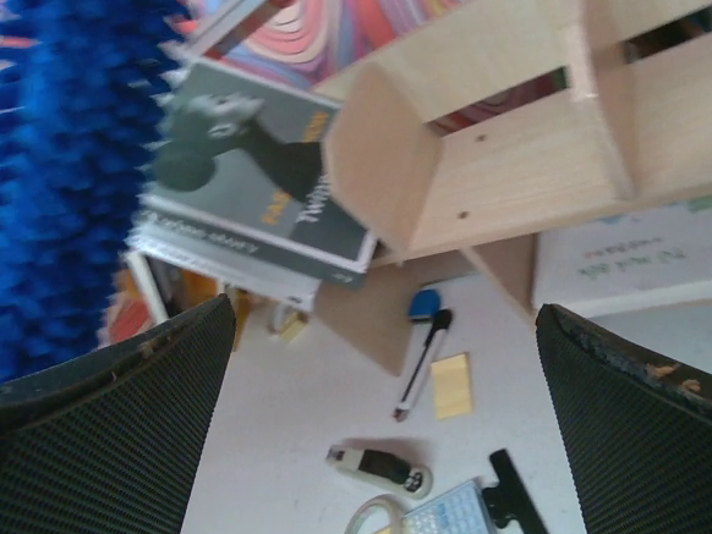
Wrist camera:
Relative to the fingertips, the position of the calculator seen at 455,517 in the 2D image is lower.
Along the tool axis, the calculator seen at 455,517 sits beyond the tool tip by 3cm.
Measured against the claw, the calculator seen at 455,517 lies right.
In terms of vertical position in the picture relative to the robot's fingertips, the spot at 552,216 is further up.
